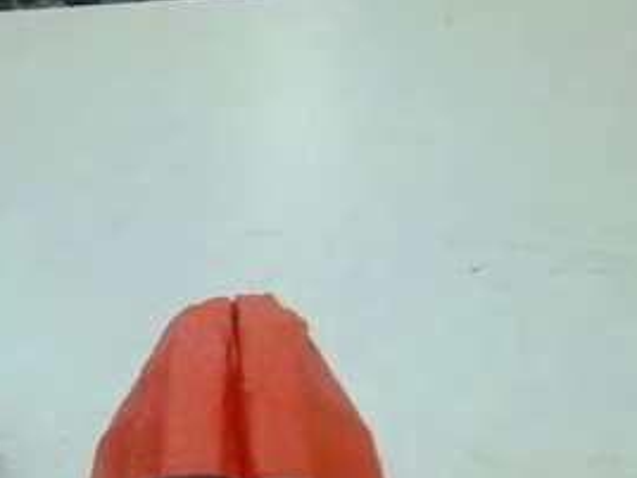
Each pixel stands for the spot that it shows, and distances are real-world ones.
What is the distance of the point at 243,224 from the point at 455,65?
0.21m

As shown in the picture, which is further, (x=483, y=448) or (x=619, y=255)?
(x=619, y=255)

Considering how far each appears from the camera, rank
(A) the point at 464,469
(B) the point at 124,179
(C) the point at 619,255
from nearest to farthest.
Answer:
(A) the point at 464,469, (C) the point at 619,255, (B) the point at 124,179

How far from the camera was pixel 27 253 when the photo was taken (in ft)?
1.01

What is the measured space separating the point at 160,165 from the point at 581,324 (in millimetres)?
231

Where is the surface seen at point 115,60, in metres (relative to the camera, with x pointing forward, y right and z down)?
(0.569, -0.158, -0.136)

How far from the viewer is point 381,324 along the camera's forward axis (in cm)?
23.8

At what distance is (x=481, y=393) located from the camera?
0.20 metres

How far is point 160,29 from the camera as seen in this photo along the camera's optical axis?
63.1 cm

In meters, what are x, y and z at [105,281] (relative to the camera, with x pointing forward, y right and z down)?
(0.278, -0.085, 0.016)

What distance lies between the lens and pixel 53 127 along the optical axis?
1.477 ft

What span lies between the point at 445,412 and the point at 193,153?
23.5 cm

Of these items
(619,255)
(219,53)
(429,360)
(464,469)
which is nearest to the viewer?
(464,469)

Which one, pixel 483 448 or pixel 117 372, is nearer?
pixel 483 448

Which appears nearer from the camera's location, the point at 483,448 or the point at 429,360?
the point at 483,448

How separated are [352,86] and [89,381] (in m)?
0.28

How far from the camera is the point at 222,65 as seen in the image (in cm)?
52.0

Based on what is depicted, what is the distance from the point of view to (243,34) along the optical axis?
0.59 meters

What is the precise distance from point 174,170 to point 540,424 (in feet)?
0.78

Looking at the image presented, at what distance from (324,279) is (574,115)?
7.00 inches

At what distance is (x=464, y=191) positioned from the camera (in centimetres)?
31.8

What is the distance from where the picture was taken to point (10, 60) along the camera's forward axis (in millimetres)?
609

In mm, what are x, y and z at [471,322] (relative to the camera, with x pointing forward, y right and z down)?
(234, 49, 27)
